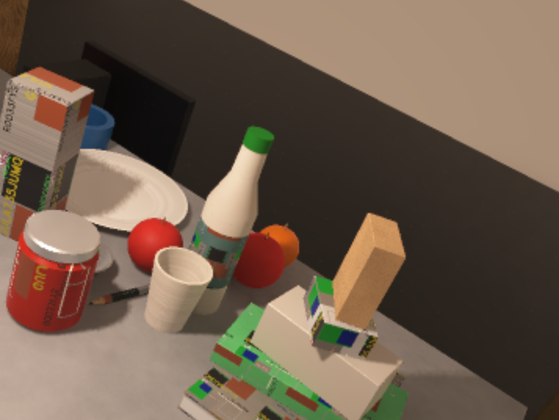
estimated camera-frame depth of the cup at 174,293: 71.4 cm.
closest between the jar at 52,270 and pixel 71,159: The jar at 52,270.
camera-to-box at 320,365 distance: 67.4 cm.
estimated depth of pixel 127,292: 76.8 cm.
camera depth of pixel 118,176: 100.4 cm.
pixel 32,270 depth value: 63.5 cm.
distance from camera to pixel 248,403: 67.3 cm.
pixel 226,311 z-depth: 82.7 cm.
